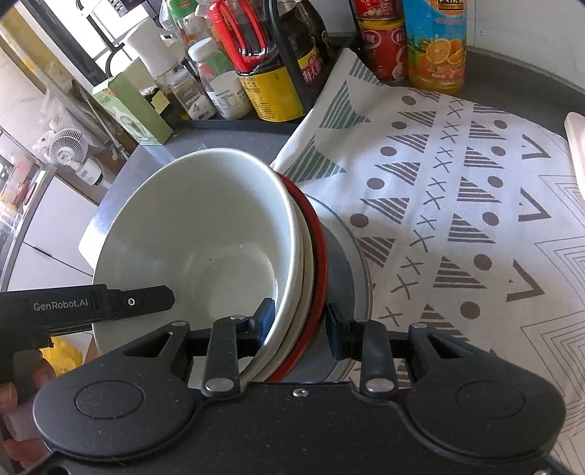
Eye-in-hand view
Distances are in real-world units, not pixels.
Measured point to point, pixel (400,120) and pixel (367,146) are 6.3 cm apart.
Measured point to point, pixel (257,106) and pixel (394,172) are 18.8 cm apart.
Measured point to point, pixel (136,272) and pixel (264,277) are 9.1 cm apart.
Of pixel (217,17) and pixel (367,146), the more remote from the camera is pixel (367,146).
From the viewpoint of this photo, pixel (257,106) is 31.4 cm away.
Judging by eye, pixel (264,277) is 17.4 cm from the camera.
